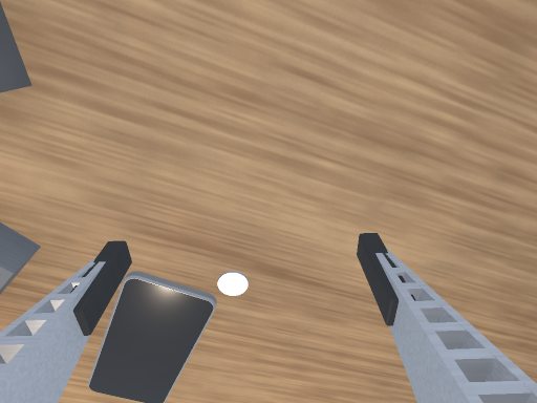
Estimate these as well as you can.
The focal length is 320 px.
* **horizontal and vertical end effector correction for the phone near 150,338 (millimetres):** 90 left, 158 down
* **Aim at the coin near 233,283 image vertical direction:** down
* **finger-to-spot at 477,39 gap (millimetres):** 178
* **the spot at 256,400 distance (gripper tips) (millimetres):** 285
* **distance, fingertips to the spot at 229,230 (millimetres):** 113
